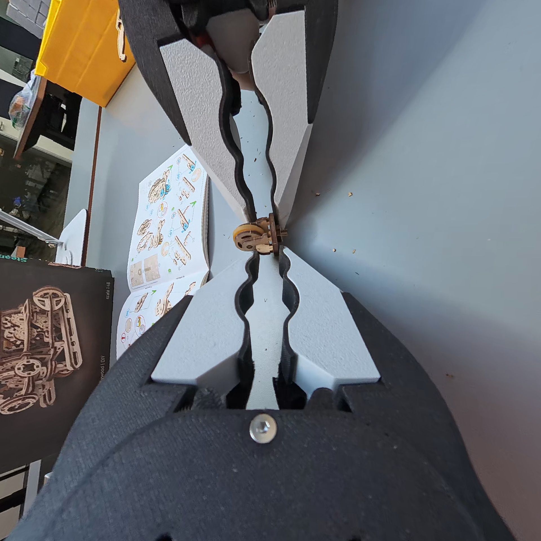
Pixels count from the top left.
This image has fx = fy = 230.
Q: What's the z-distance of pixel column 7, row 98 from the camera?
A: 207.2 centimeters from the camera.
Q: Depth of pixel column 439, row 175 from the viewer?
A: The camera is 11.0 centimeters from pixel column 439, row 175.
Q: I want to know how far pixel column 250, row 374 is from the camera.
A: 15.5 centimeters from the camera.
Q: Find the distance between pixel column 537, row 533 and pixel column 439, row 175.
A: That's roughly 13.9 centimeters.
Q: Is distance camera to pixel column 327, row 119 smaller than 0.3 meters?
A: yes
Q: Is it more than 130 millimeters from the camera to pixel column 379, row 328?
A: no
